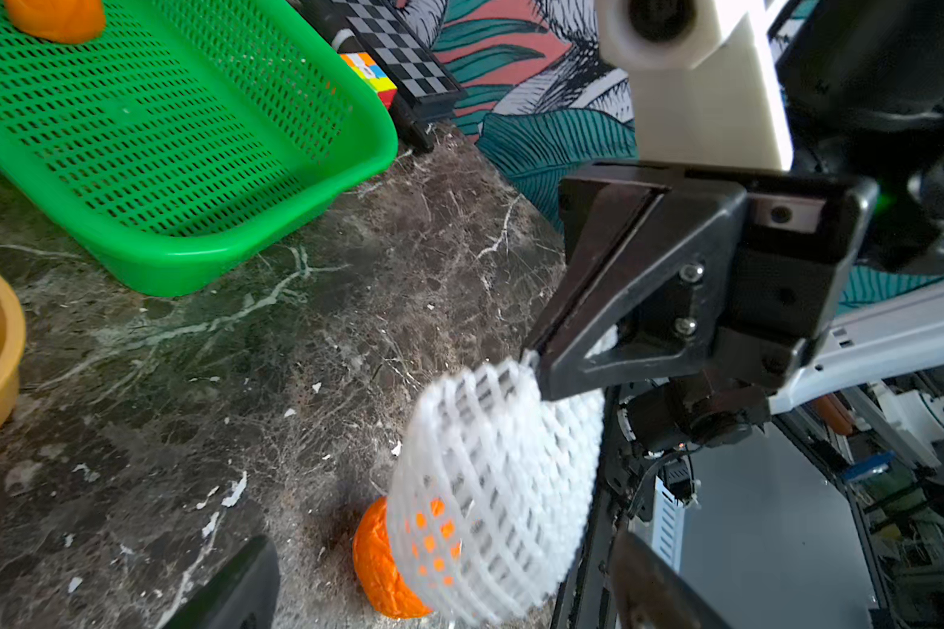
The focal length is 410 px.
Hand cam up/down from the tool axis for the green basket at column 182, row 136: up
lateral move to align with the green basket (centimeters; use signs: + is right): -22
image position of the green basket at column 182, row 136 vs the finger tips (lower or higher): higher
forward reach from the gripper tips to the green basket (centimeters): 32
